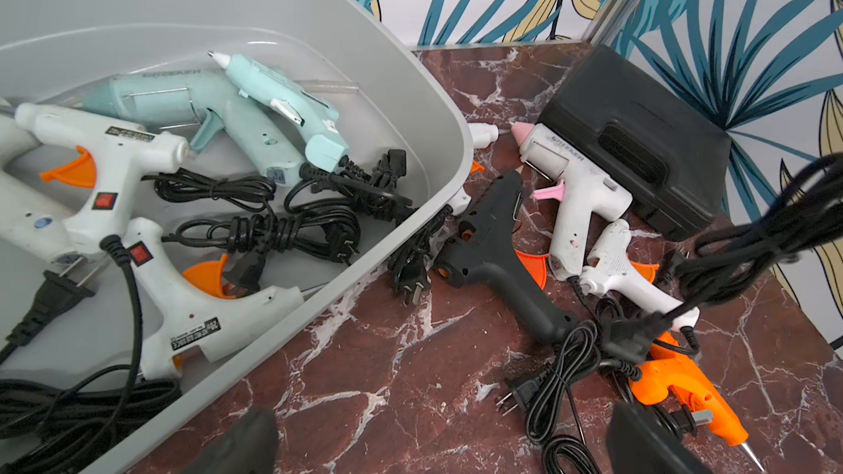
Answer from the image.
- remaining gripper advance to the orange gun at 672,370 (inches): 6.5
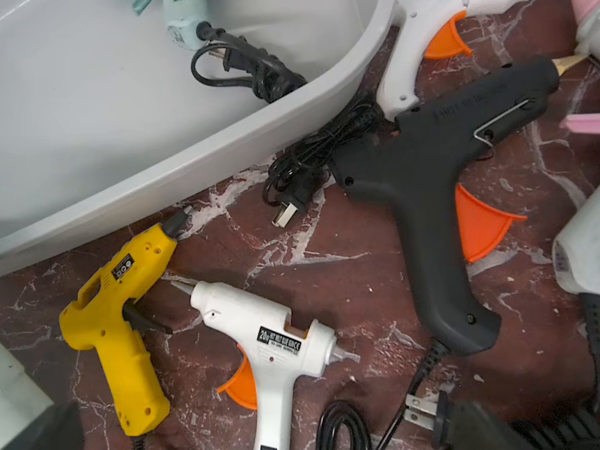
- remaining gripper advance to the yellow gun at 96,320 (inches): 6.4
